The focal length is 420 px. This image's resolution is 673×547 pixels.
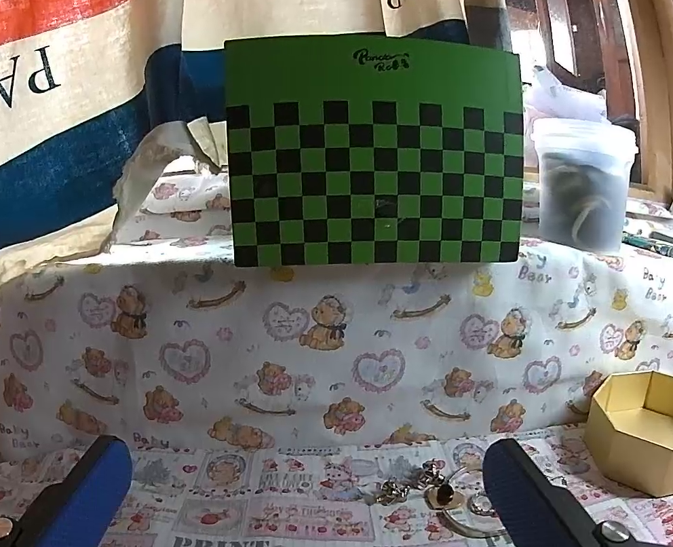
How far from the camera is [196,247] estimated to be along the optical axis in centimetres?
28.3

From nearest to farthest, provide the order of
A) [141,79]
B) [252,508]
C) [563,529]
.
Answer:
[563,529]
[252,508]
[141,79]

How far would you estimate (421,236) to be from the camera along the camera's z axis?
0.760 feet

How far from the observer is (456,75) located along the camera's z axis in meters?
0.21

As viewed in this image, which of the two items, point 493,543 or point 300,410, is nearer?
point 493,543

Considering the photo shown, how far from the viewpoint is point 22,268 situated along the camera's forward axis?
0.24 m

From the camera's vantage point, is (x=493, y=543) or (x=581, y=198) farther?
(x=581, y=198)

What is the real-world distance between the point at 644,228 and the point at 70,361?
563 mm

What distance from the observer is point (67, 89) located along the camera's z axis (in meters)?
0.21

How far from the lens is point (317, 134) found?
0.21 m

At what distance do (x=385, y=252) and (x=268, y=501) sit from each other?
6.32 inches

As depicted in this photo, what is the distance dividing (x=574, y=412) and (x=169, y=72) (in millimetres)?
385

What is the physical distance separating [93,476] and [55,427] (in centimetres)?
26.1

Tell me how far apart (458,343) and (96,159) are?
10.75 inches

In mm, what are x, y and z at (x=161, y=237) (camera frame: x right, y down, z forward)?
(-152, -34, 341)

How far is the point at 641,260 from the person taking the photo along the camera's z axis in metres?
0.27

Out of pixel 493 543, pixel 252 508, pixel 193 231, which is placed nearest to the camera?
pixel 493 543

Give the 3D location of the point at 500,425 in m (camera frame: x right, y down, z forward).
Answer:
(0.130, 0.115, 0.291)

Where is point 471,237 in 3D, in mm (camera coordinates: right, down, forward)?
(78, -22, 234)

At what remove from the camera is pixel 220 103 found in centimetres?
30.4

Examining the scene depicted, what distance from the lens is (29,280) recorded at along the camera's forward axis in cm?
23.8

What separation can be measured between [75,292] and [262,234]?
13.9 cm

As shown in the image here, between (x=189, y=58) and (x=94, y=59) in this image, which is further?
(x=189, y=58)
